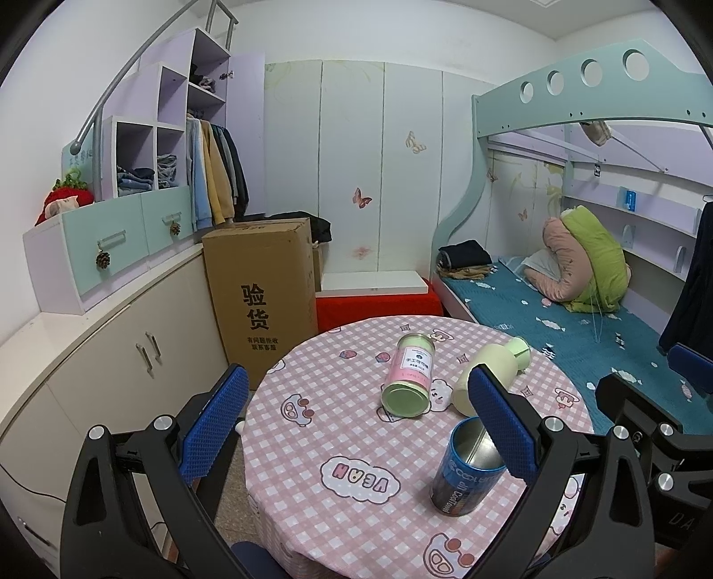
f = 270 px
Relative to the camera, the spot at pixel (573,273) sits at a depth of 1.21 m.
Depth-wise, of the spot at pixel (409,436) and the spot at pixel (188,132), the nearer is the spot at pixel (409,436).
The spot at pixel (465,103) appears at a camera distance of 1.49 m.
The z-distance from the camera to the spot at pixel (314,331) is 1.41 m.
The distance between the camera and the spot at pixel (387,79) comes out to 1.43 m.
